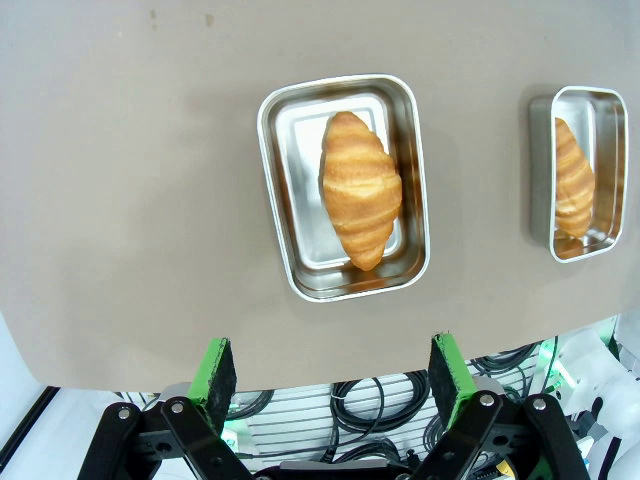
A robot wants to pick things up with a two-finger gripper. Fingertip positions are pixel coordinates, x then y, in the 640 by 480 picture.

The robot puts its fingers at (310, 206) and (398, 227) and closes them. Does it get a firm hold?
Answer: Yes

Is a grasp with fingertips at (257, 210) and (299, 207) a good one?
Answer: Yes

